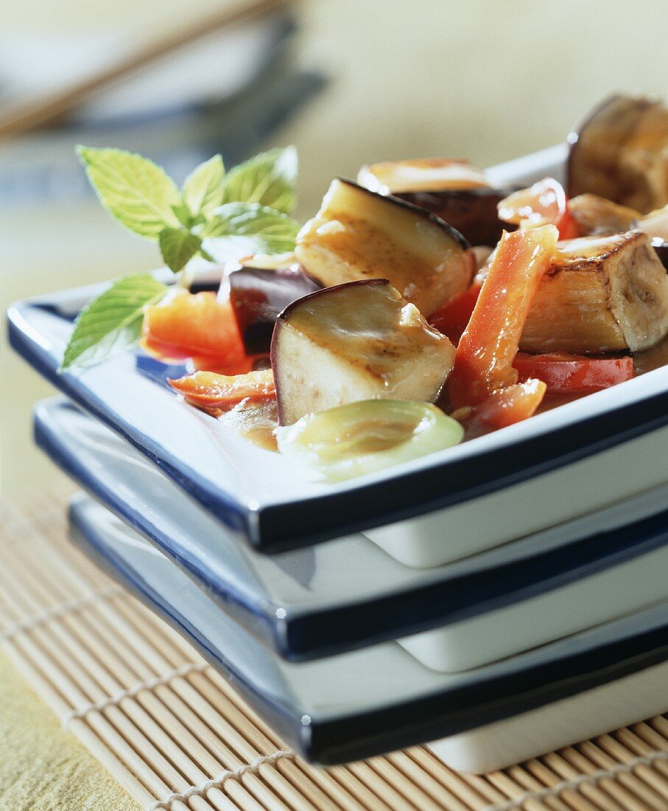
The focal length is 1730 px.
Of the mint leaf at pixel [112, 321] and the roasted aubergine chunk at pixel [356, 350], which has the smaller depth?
roasted aubergine chunk
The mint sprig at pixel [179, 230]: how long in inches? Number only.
2.6
